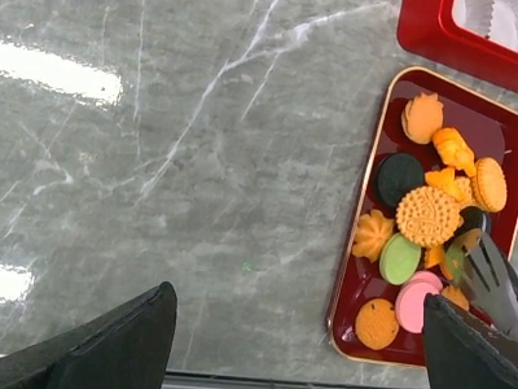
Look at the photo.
Q1. Moving the cookies horizontally to reach the small dark-red tray @ column 346, row 279: right or left?
A. left
B. right
A1. A

Q2. Does one of the cookies have a width below 8 cm?
A. No
B. Yes
A2. B

Q3. As seen in the frame, should the small dark-red tray @ column 346, row 279 be carried up or down to reach the cookies?
A. down
B. up
A3. B

